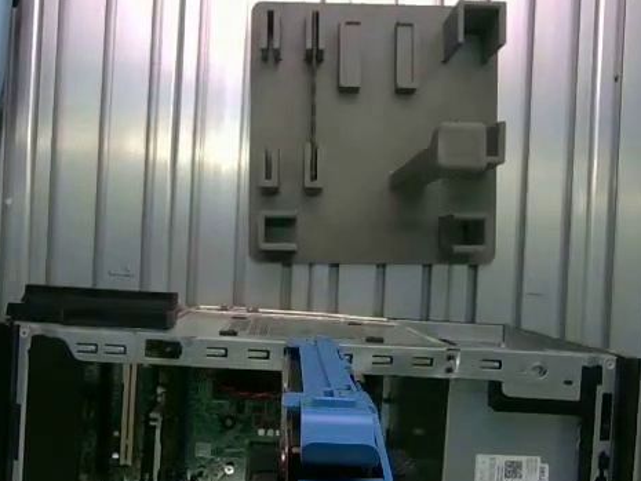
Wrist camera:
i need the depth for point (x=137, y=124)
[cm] ~46.1 cm
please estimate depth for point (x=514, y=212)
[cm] ~48.2 cm
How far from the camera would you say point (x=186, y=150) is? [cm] ~46.3 cm
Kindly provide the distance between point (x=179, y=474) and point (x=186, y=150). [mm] ~267 mm
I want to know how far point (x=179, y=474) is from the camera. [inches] ~16.7 in
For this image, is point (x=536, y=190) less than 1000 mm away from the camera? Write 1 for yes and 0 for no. 1
